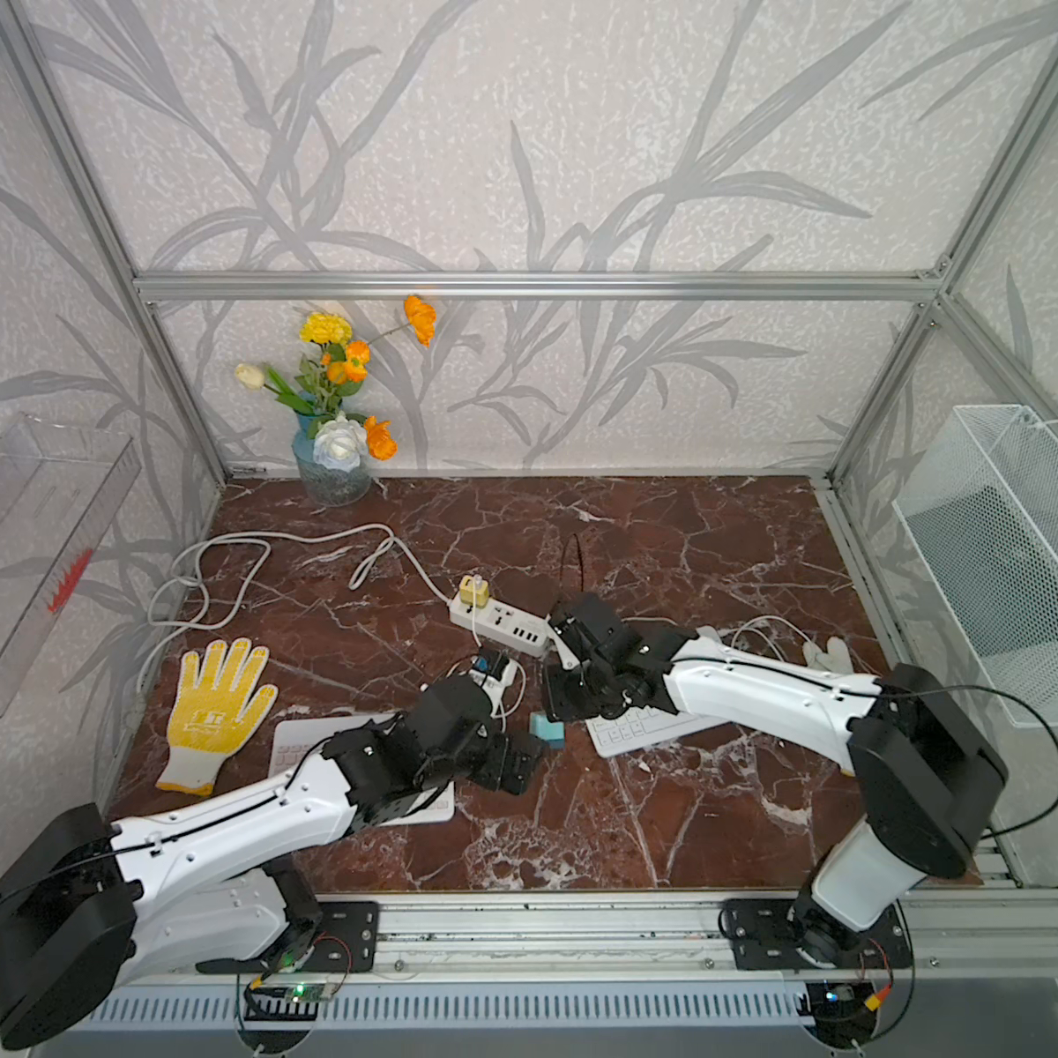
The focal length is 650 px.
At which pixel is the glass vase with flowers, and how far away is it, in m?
(334, 449), 0.901 m
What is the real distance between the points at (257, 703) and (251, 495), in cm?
43.2
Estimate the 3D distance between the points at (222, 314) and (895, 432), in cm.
112.8
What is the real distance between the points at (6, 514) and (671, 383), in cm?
97.6
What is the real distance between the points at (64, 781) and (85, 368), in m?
0.551
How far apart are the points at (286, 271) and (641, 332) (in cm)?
55.6
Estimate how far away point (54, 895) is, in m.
0.453
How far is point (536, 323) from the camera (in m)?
1.037
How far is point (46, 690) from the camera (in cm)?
81.4
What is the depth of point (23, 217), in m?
0.773
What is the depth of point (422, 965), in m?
0.742
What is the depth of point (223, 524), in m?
1.171
